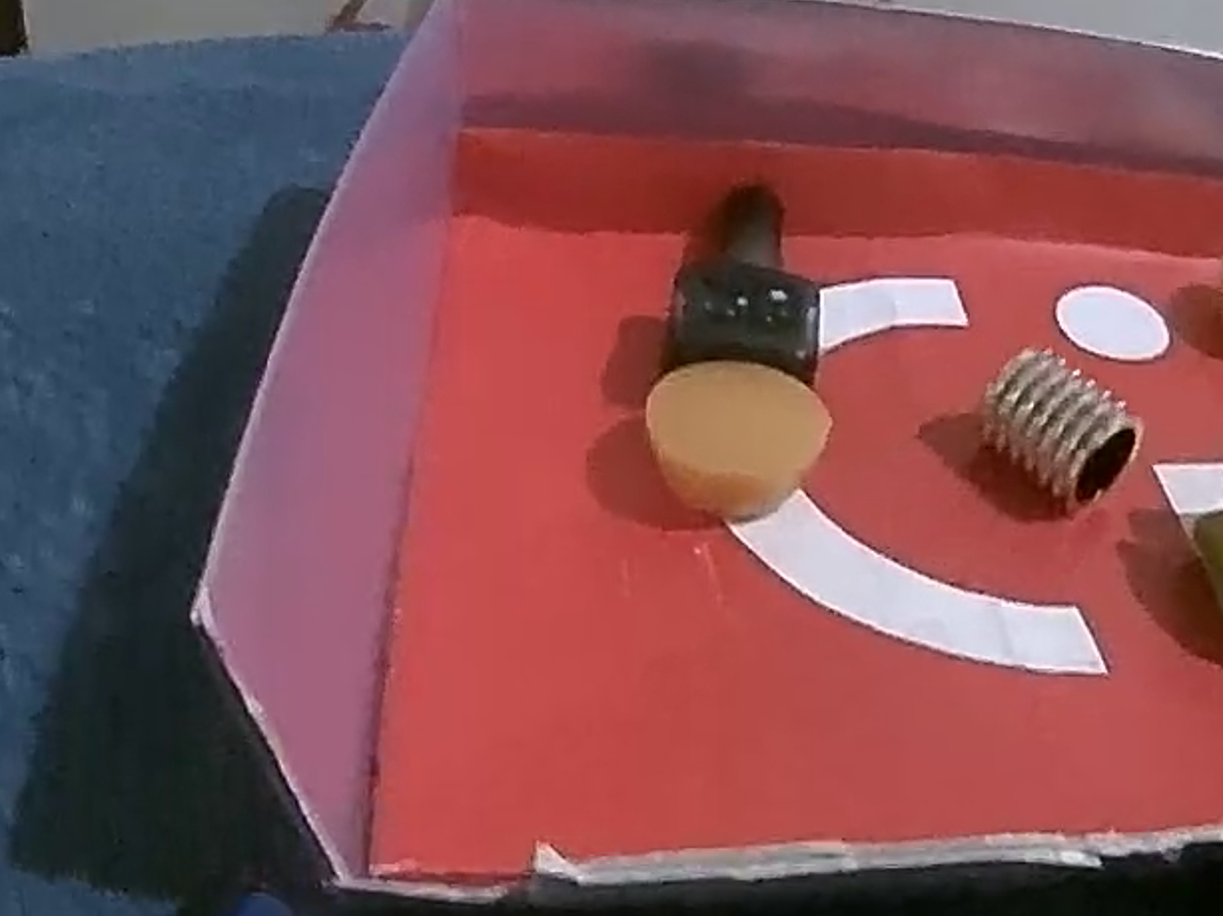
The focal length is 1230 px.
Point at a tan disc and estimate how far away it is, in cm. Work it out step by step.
Location: (737, 434)
Endpoints: (651, 441), (824, 441)
Apparent size = 824 − 651 = 173 px
Real size ≈ 3.5 cm
Distance = focal length × real size / apparent size = 1230 × 3.5 / 173 = 24.9 cm
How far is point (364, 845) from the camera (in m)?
0.181
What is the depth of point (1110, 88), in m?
0.328
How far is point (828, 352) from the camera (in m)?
0.300
